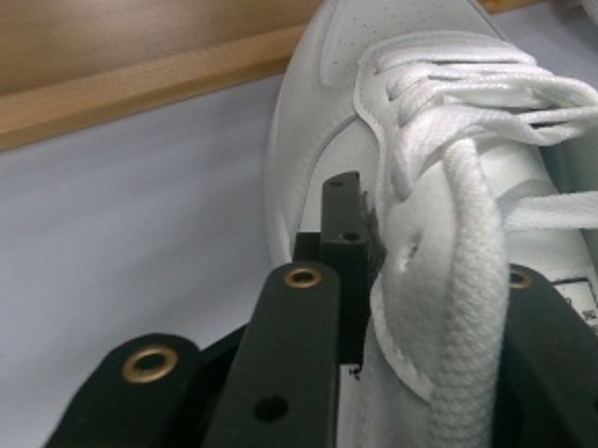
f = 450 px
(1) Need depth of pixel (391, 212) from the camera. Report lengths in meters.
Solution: The depth is 0.091 meters.
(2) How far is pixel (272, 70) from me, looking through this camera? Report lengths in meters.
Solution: The camera is 0.223 meters from pixel (272, 70).
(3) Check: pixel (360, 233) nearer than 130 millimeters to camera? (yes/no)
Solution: yes
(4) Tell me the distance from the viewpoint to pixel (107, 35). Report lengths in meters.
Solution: Roughly 0.226 meters from the viewpoint.
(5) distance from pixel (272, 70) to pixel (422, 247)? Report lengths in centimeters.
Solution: About 16.9 centimeters, straight-line.
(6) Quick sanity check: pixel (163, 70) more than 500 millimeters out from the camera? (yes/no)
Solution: no
